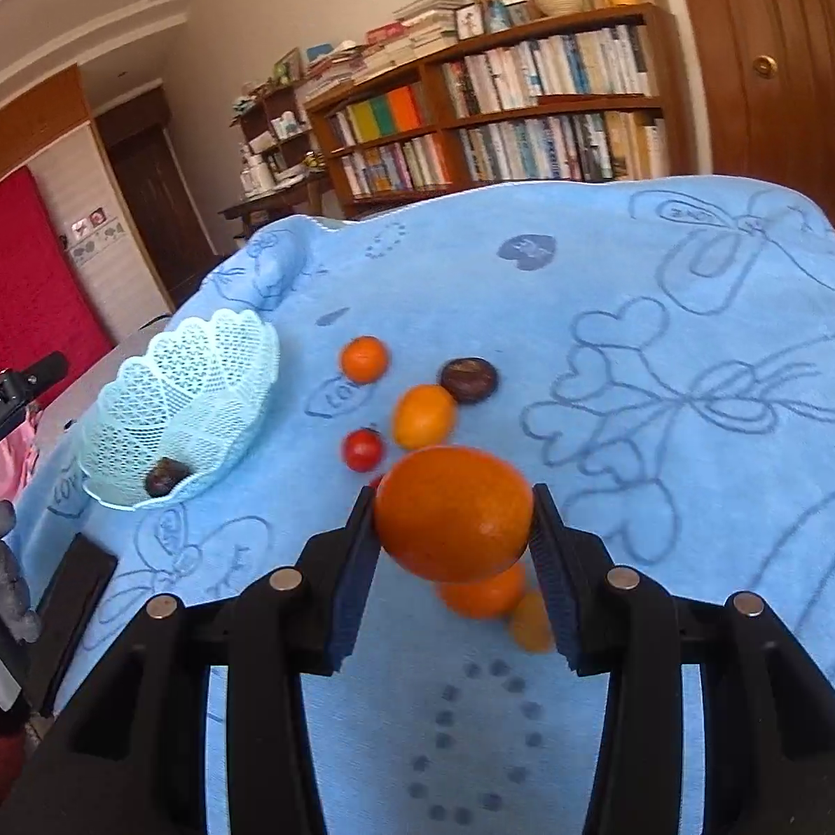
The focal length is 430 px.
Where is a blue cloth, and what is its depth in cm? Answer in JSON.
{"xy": [716, 394], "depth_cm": 23.3}
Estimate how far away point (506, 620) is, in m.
0.174
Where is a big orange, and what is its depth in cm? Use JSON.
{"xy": [452, 513], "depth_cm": 9.7}
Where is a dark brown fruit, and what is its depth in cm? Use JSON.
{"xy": [467, 377], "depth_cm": 28.1}
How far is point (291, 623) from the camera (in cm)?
6.3
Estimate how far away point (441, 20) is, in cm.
101.4
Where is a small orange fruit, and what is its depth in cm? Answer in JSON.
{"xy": [487, 599], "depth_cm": 16.4}
